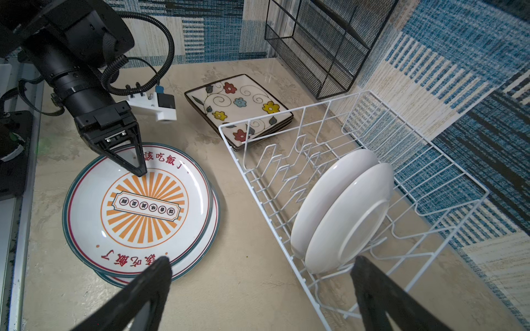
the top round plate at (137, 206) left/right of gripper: left
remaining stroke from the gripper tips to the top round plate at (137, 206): 20cm
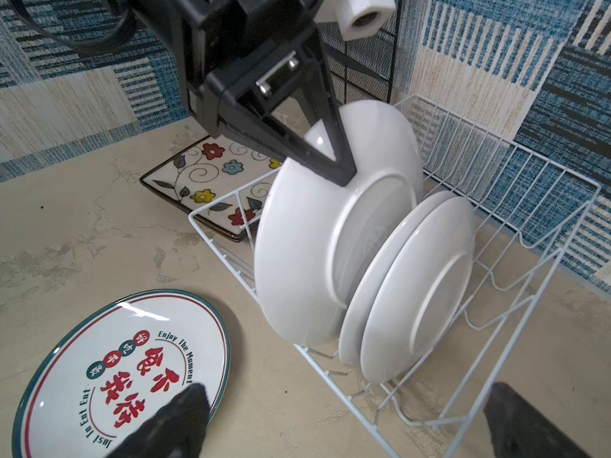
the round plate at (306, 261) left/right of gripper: left
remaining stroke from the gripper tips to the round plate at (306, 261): 10cm
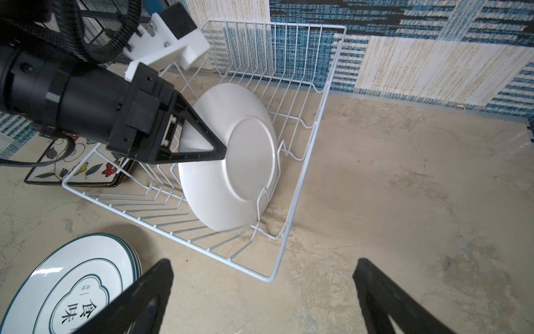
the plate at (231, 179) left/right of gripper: left
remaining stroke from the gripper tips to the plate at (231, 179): 14cm
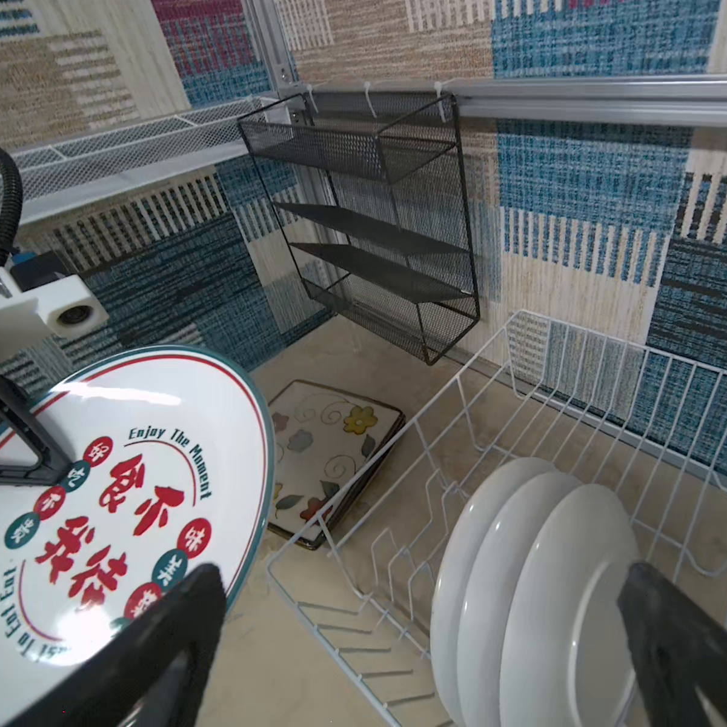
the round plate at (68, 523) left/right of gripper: left
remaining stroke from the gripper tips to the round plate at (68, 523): 10cm
